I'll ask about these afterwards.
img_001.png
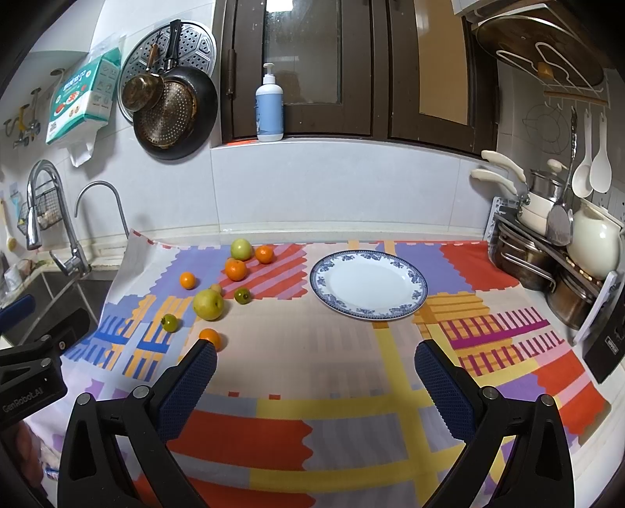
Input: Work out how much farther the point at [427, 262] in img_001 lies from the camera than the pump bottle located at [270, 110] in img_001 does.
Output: 9.1 cm
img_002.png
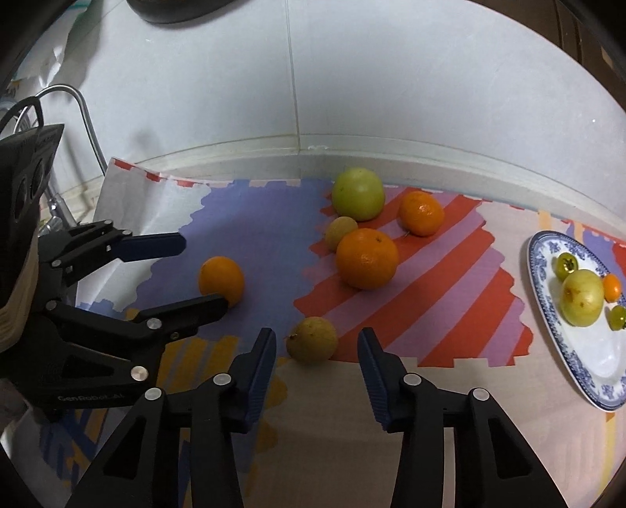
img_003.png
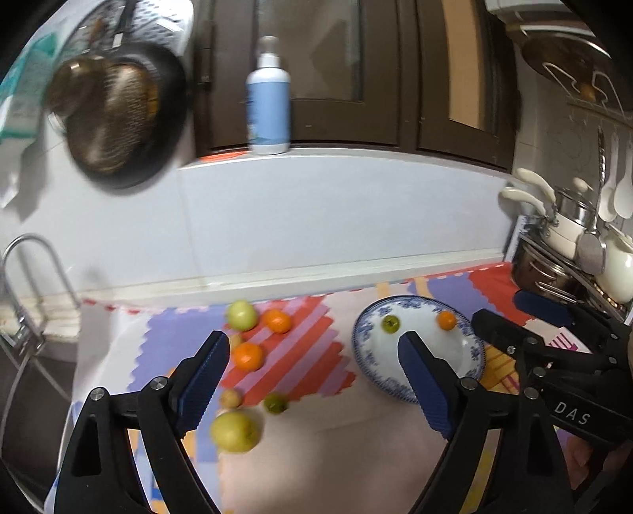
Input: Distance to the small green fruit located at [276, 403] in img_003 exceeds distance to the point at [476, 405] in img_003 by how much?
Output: 18.4 cm
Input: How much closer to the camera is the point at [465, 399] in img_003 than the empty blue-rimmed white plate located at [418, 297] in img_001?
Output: 32.4 cm
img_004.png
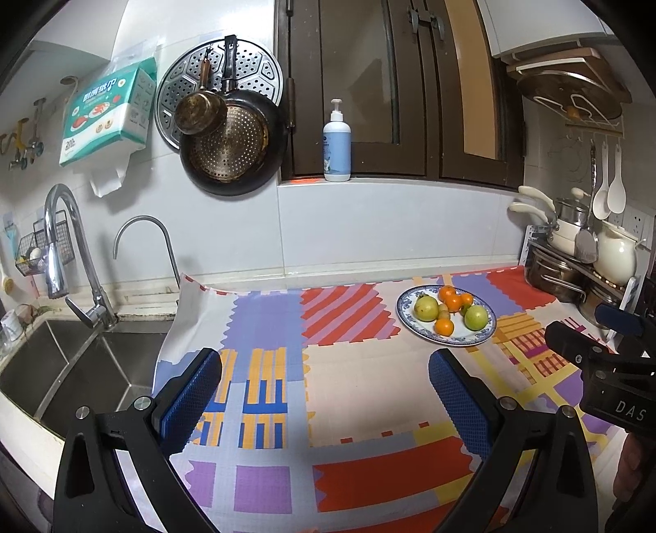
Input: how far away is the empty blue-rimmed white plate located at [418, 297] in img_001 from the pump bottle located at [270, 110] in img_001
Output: 46.7 cm
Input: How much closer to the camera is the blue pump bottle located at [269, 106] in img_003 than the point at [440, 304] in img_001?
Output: 11.1 cm
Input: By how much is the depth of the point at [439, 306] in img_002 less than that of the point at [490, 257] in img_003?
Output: 34.3 cm
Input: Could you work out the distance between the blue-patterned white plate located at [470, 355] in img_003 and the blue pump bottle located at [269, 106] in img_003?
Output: 46.2 cm
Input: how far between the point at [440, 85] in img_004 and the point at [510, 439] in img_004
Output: 73.0 cm
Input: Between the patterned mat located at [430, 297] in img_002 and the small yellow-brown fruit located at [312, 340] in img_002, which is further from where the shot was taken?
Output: The patterned mat
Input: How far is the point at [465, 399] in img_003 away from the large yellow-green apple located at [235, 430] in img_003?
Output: 21.4 cm
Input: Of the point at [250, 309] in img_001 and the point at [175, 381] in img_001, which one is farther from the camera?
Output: The point at [250, 309] in img_001
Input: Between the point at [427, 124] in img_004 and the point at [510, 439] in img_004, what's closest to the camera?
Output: The point at [510, 439] in img_004
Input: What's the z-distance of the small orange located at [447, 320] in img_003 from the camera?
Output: 34.6 cm
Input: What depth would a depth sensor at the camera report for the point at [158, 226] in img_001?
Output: 53.0 cm
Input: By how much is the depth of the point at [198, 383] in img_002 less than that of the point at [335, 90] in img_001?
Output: 33.5 cm
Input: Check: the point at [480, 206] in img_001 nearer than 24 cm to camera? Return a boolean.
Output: False
